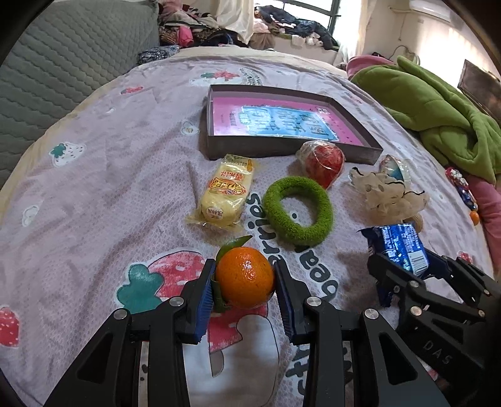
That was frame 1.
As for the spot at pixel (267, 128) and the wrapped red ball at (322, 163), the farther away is the spot at pixel (267, 128).
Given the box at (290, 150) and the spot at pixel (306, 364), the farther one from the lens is the box at (290, 150).
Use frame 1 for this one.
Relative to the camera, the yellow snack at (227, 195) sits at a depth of 174 millimeters.
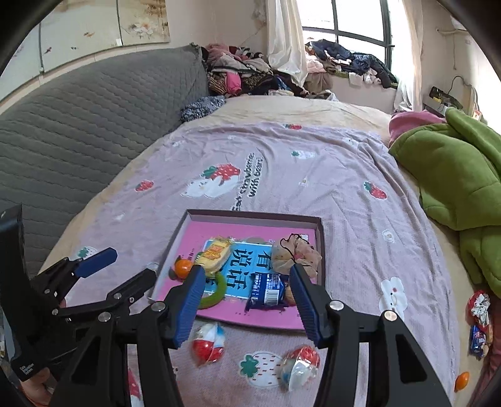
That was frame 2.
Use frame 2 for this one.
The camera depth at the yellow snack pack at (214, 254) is 335 millimeters.
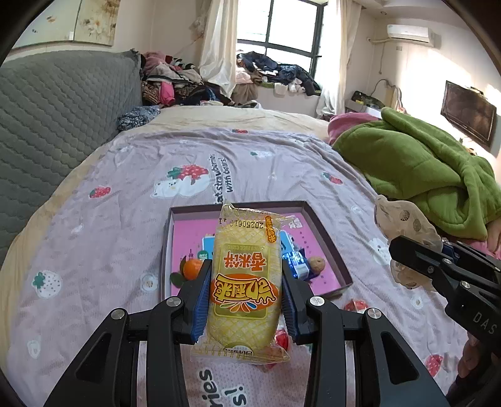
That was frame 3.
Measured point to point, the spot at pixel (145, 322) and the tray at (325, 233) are 361 millimeters apart.
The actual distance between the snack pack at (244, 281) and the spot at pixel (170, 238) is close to 278 millimeters.
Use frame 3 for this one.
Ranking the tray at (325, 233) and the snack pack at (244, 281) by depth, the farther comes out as the tray.
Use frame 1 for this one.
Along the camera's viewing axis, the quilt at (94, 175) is 196 millimeters out.
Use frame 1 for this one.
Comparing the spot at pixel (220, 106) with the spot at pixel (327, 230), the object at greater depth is the spot at pixel (220, 106).
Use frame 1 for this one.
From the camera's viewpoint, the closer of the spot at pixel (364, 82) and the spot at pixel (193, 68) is the spot at pixel (193, 68).
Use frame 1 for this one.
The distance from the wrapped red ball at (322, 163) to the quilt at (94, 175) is 290 millimeters.
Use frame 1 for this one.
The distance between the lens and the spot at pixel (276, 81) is 487 millimeters.
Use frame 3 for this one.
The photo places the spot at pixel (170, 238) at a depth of 337 millimeters.
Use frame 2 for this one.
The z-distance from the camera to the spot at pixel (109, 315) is 62 millimeters.
